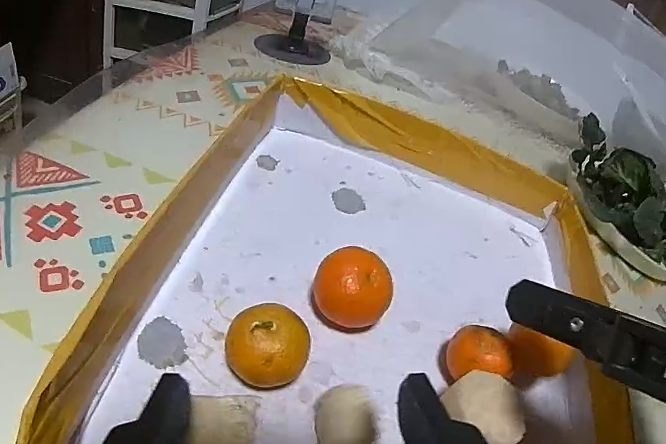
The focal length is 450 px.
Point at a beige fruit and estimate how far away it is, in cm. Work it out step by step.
Position in the image: (345, 423)
Edge pixels: (314, 424), (377, 424)
Apparent size = 377 − 314 = 63 px
Physical size ≈ 2.4 cm
Distance = focal length × physical size / apparent size = 450 × 2.4 / 63 = 17.1 cm
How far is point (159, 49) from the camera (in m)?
0.382
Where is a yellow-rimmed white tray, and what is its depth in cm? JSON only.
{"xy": [358, 115], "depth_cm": 29.7}
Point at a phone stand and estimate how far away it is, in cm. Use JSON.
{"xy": [307, 13], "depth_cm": 38.6}
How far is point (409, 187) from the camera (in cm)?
30.0
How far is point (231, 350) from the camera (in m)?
0.167
